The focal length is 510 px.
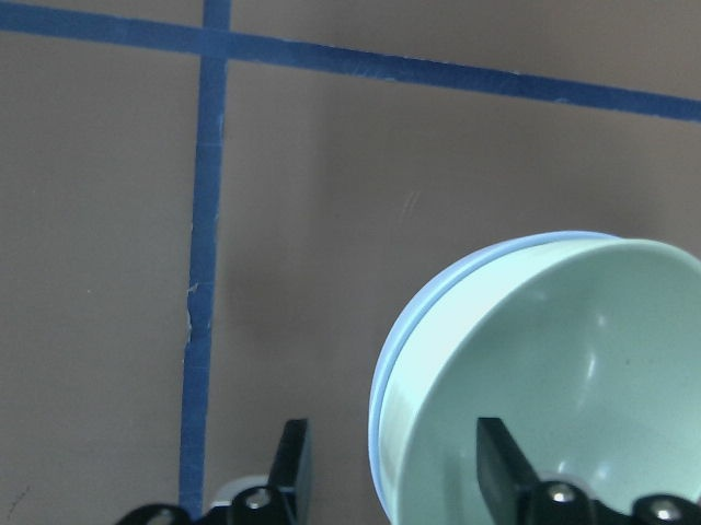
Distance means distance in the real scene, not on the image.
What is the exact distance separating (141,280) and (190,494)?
0.096 m

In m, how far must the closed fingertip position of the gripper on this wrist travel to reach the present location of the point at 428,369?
0.027

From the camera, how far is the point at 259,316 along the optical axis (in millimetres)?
210

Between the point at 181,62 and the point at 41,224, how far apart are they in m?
0.081

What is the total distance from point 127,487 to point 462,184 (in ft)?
0.626

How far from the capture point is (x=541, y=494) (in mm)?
110

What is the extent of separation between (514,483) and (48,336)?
0.177m

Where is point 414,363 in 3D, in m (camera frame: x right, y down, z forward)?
(0.020, 0.032, 0.166)

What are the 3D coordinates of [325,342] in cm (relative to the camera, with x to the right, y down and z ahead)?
(-1.2, 3.3, 21.6)

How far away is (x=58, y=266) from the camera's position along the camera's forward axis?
0.195 meters

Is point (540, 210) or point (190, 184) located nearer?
point (190, 184)

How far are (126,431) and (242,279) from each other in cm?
8.0

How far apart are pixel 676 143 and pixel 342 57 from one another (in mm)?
155

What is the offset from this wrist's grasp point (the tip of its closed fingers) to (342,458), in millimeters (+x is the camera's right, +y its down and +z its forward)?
(-17, 29, 67)

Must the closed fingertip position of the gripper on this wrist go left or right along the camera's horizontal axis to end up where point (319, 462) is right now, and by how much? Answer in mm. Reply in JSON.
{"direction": "left", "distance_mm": 28}

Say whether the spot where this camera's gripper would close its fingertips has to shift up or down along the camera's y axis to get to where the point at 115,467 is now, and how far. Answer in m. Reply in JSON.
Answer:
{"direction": "down", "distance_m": 0.027}

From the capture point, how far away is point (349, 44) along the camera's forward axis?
0.199 m

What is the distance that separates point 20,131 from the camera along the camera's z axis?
0.185 m

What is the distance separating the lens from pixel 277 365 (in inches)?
8.46

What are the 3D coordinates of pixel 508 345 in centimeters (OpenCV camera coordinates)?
(6.5, 3.3, 21.1)

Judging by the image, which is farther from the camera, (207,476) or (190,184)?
(207,476)

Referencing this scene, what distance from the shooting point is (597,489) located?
21.0 centimetres

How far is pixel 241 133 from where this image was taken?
197mm

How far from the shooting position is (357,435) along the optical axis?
22.6 centimetres

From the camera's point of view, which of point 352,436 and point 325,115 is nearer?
point 325,115
